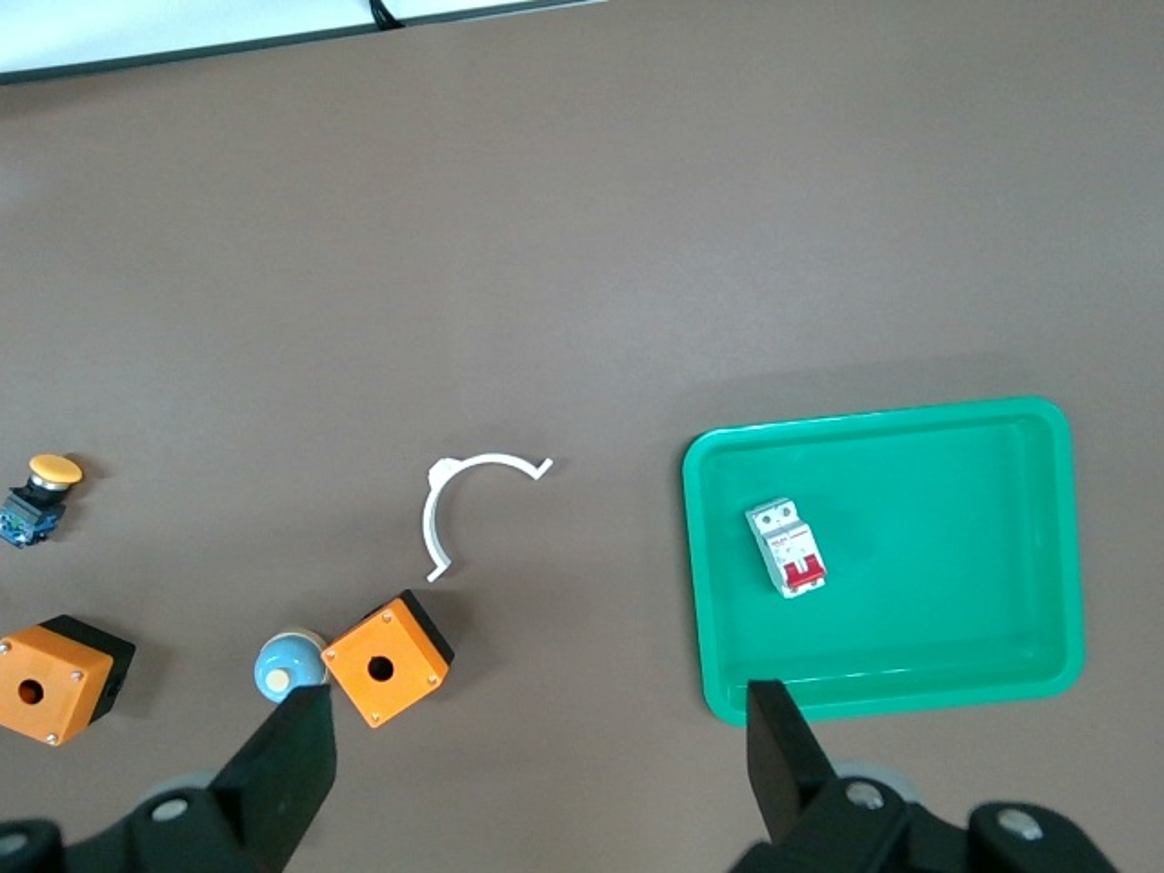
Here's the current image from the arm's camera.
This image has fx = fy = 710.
**Question:** need width of the green tray
(Unit: millimetres)
**Answer:** 332 mm

**Question:** What's the depth to the green tray, in millimetres?
**Answer:** 629 mm

